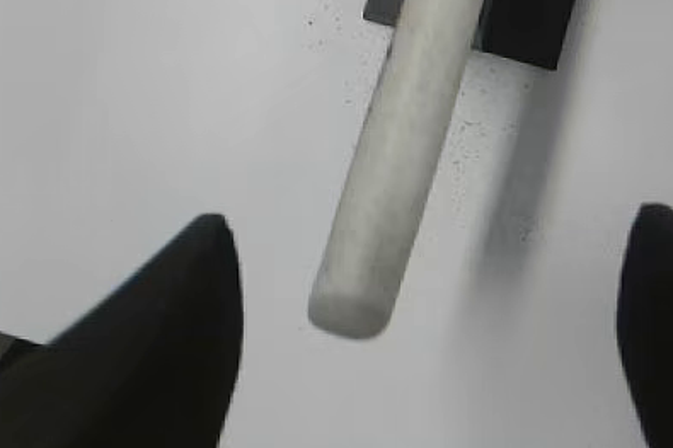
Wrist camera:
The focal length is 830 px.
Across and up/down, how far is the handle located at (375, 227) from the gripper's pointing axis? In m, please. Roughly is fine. left by 0.01; down by 0.02
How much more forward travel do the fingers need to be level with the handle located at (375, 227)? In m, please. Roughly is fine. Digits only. 0.04
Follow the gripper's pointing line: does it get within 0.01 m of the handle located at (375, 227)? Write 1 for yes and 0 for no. 0
